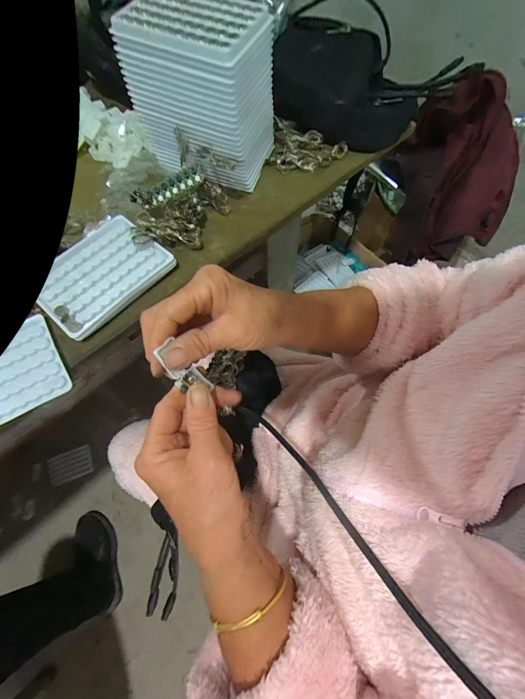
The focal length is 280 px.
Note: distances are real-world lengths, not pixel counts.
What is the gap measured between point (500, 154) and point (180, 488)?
3.728ft

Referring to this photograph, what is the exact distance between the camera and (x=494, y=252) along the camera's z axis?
1.135 metres

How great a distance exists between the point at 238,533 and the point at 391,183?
3.522ft

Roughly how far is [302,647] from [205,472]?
0.125 metres

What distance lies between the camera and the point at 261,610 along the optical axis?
175mm

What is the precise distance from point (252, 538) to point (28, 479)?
100.6cm

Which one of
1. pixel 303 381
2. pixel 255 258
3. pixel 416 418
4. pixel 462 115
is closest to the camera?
pixel 416 418

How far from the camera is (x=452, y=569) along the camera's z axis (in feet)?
0.445

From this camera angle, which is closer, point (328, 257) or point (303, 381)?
point (303, 381)

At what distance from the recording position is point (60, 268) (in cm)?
31.4

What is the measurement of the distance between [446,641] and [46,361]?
0.357 m

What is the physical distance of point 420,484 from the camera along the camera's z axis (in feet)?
0.619

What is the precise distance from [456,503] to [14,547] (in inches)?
45.54

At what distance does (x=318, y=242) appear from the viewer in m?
0.907

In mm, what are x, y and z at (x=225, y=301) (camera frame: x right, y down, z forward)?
(-27, -34, 216)

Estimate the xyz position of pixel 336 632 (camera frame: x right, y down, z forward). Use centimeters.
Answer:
(5.3, 20.5, 18.5)

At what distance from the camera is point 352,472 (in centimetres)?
21.3

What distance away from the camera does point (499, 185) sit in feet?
2.821

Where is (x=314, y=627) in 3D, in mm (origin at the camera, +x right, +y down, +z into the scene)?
(36, 190, 176)

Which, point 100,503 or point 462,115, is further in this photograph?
point 100,503

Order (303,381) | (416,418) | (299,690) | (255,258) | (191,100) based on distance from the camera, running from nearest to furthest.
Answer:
(299,690), (416,418), (191,100), (303,381), (255,258)

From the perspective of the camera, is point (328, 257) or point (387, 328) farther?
point (328, 257)

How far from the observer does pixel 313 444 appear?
0.324 meters
